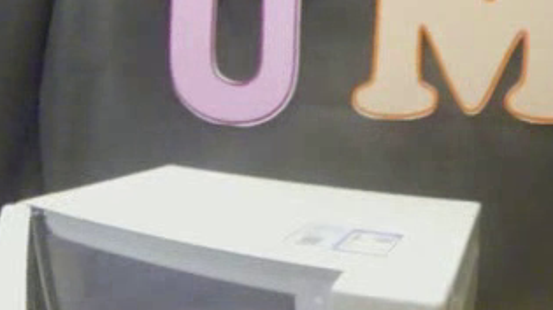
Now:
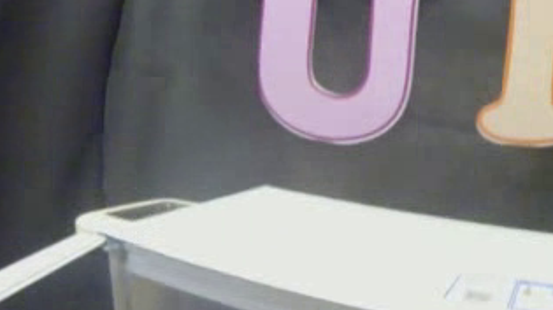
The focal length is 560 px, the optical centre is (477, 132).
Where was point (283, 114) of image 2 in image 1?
[192, 102]
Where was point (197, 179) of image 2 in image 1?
[119, 165]
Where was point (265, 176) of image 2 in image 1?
[175, 158]
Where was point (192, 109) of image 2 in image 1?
[116, 103]
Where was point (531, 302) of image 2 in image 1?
[355, 244]
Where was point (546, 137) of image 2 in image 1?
[414, 111]
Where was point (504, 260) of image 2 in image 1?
[351, 215]
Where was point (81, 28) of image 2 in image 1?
[17, 34]
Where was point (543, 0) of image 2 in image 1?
out of view
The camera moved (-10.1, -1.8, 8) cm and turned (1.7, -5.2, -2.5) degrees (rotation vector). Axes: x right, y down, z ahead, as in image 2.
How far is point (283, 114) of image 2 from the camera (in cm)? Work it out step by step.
In image 1: (192, 102)
Lens distortion: too large to triangulate
Depth by eye ≈ 77.2 cm
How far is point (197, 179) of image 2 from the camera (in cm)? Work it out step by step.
In image 1: (119, 165)
Lens distortion: too large to triangulate
Depth by eye ≈ 82.1 cm
